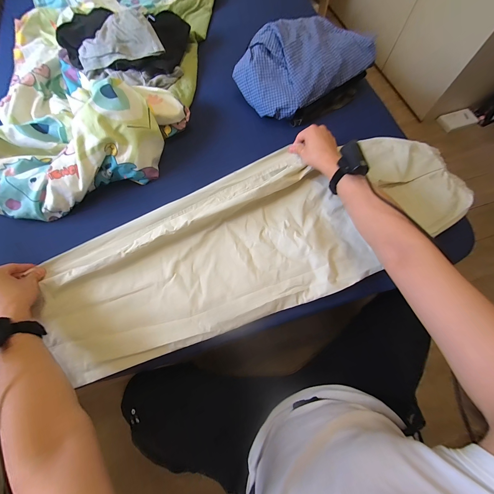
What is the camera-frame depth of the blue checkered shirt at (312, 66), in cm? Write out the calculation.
Opposite edges: (255, 112), (372, 37)
Physical size across the line of sight: about 39.1 cm
Apparent size = sqrt((372 - 255)^2 + (112 - 37)^2) = 139 px
Focal length: about 230 px
Distance = focal length * physical size / apparent size = 230 * 39.1 / 139 = 64.7 cm
